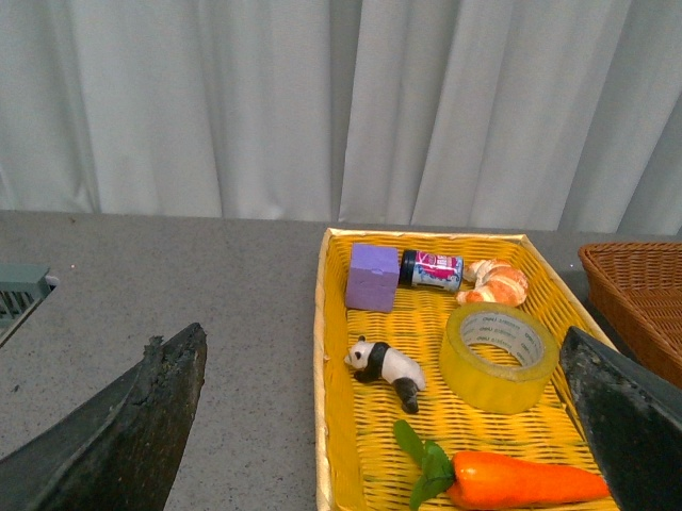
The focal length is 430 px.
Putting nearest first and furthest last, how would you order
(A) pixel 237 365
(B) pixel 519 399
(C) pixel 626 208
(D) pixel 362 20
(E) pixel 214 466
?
(E) pixel 214 466 → (B) pixel 519 399 → (A) pixel 237 365 → (D) pixel 362 20 → (C) pixel 626 208

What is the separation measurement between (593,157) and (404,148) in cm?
32.3

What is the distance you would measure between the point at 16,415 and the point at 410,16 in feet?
2.088

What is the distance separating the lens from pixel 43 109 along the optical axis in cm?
62.3

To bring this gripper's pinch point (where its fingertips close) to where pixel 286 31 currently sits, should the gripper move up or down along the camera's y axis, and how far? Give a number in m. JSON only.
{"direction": "up", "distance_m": 0.327}

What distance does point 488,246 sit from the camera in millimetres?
598

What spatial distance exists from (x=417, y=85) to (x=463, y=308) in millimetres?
342

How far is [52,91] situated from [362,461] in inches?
26.15

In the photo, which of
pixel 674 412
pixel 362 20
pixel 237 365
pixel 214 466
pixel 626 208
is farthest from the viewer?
pixel 626 208

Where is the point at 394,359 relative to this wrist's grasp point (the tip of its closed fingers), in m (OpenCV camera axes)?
(0.041, 0.074, 0.303)

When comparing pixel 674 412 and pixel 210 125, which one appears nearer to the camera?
pixel 674 412

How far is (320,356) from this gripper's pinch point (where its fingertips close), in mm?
280

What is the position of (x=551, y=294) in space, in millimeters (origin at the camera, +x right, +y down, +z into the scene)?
(253, 39, 507)

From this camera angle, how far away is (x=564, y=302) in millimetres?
485

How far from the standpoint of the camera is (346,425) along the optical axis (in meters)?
0.362

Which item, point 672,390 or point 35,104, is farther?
point 35,104

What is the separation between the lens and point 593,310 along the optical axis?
0.568 meters

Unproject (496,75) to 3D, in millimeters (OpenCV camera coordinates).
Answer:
(220, -264, 596)

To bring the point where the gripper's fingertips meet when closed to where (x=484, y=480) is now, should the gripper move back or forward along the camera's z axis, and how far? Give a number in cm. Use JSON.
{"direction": "forward", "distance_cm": 21.8}

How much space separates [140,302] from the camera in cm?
52.9

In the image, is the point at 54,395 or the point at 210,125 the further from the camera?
the point at 210,125

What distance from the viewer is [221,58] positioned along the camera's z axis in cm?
59.8

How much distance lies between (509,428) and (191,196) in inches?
22.40

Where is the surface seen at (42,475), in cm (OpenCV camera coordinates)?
(-4.1, 2.9, 5.8)

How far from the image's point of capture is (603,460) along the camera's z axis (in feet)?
0.280

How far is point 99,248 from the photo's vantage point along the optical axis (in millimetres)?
627

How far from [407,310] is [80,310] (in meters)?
0.401
